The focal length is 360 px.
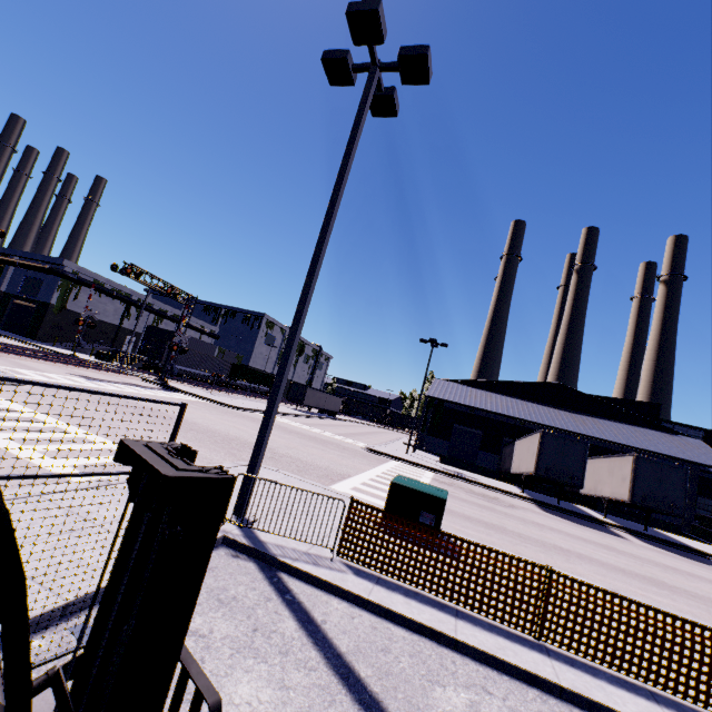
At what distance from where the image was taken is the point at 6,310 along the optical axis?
46781mm

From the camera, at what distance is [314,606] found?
15.6ft

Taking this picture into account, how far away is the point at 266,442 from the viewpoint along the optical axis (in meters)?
6.76

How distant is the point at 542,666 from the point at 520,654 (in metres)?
0.27

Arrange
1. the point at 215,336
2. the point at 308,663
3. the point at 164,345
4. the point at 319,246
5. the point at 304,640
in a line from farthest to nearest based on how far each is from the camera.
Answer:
the point at 215,336
the point at 164,345
the point at 319,246
the point at 304,640
the point at 308,663

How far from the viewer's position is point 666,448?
2892 centimetres

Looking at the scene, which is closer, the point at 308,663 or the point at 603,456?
the point at 308,663

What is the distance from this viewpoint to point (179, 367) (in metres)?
43.2

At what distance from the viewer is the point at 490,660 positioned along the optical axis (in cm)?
455

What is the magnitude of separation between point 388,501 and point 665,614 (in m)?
5.06

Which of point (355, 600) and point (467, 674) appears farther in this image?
point (355, 600)

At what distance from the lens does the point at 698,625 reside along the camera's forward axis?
4801 millimetres

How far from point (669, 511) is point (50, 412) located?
29.0 metres

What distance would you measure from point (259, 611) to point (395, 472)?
52.4 ft

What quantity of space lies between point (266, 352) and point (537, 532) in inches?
2639

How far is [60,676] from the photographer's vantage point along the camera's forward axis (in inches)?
68.9

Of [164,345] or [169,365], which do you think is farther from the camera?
[164,345]

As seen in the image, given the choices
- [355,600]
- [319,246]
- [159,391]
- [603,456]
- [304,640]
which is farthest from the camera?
[159,391]

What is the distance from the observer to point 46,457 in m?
7.73

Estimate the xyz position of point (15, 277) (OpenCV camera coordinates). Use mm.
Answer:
(-45825, -10541, 47844)

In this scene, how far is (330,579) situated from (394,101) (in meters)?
10.1

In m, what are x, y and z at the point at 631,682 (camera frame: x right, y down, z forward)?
(3.70, 4.39, 4.79)

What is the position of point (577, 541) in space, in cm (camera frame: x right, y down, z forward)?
(910, 760, 1460)
